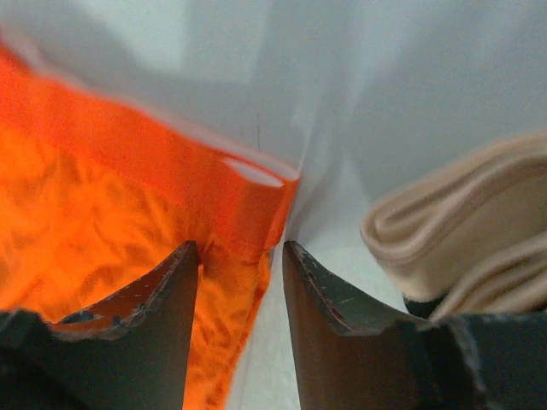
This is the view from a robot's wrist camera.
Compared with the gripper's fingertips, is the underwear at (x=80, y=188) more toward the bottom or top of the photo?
top
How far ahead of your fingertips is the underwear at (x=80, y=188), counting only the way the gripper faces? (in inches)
1.1
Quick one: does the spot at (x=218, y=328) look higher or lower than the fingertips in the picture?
lower
